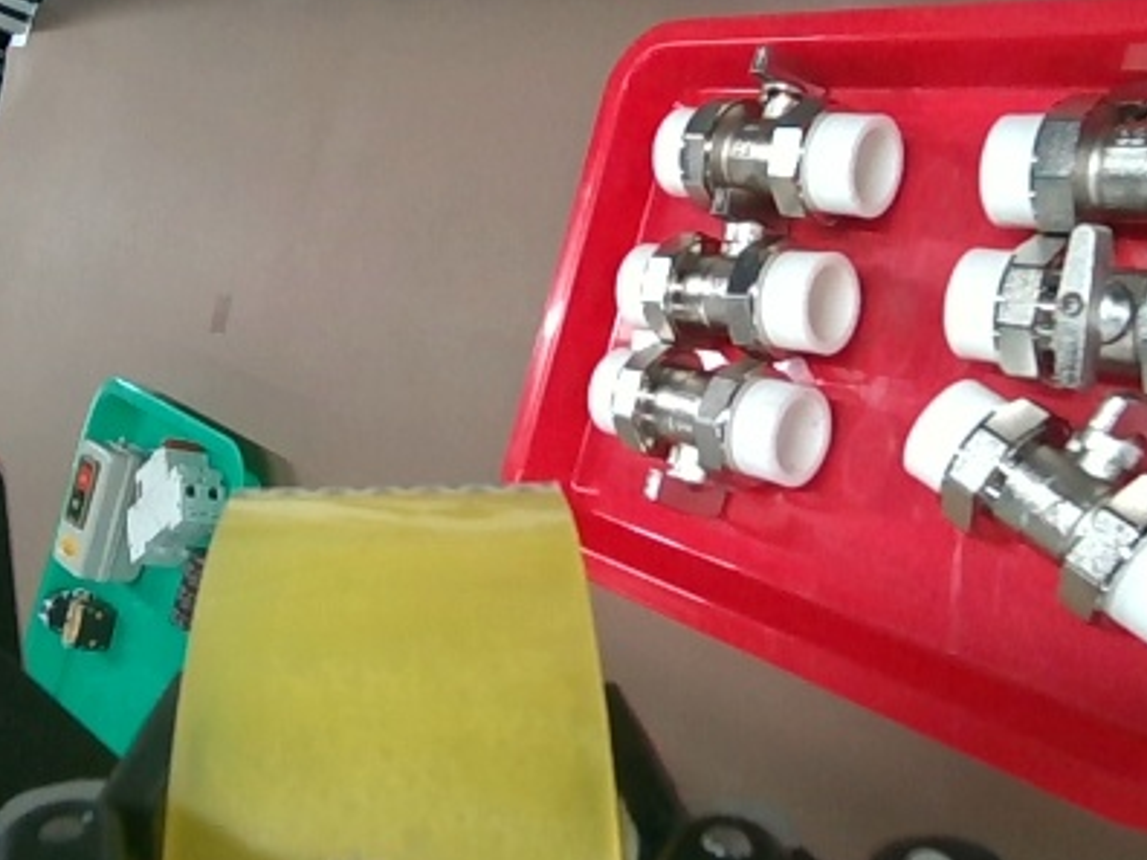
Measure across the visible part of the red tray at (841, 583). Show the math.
Real span: about 26.6 cm
Opposite edges: (869, 707), (1051, 0)
Apparent span = sqrt((1051 - 869)^2 + (707 - 0)^2) = 730 px
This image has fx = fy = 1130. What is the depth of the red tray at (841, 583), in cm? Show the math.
Depth = focal length * real span / apparent span = 1130 * 26.6 / 730 = 41.2 cm
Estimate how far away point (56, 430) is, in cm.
103.6
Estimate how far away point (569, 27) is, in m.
0.634
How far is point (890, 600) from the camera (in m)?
0.424
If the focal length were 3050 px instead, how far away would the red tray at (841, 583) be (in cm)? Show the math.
Depth = focal length * real span / apparent span = 3050 * 26.6 / 730 = 111.1 cm
